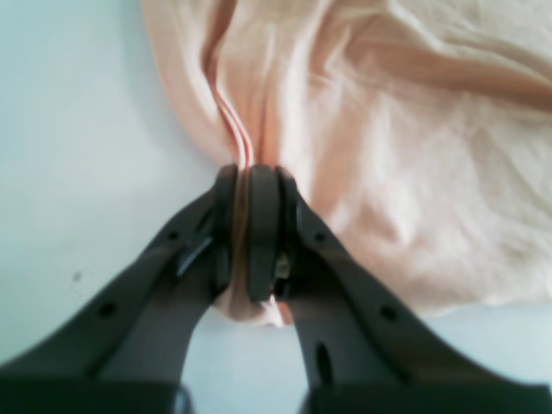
(1) Is it the case that the spot at (287, 218) lies farther from the camera than the spot at (453, 93)?
[A] No [B] Yes
Solution: [A]
(2) I'm wondering how far the spot at (305, 222) is from the spot at (434, 173).
[A] 0.094 m [B] 0.140 m [C] 0.063 m
Solution: [A]
(3) Which object lies further away from the lens, the spot at (434, 173) or the spot at (225, 262)?
[A] the spot at (225, 262) [B] the spot at (434, 173)
Solution: [B]
(4) How much further away from here is the spot at (443, 96) than the spot at (305, 222)?
[A] 0.126 m [B] 0.037 m [C] 0.068 m
Solution: [C]
(5) Along the viewing direction, how far away is the spot at (45, 181)?
[A] 0.125 m [B] 0.229 m
Solution: [A]
(6) So how far is the spot at (225, 262) from the spot at (45, 181)?
[A] 0.200 m [B] 0.042 m [C] 0.091 m [D] 0.439 m
Solution: [C]
(7) The spot at (287, 218) and the spot at (453, 93): distance?
[A] 0.229 m [B] 0.066 m [C] 0.123 m
Solution: [C]
